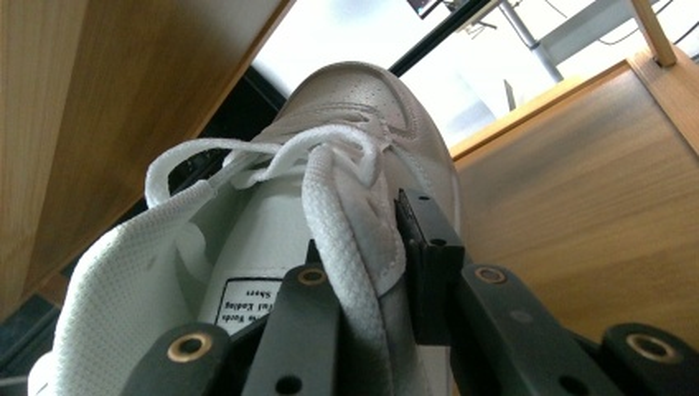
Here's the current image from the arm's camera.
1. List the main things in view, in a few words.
White lace-up shoe, black gripper fingers, wooden panels
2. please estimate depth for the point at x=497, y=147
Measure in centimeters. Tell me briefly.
The distance between the lens and the point at x=497, y=147 is 26.2 cm.
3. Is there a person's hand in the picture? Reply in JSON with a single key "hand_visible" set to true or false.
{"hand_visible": false}
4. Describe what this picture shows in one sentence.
A black robotic gripper is up close to a white lace-up shoe, with wooden panels on either side and a bright area beyond.
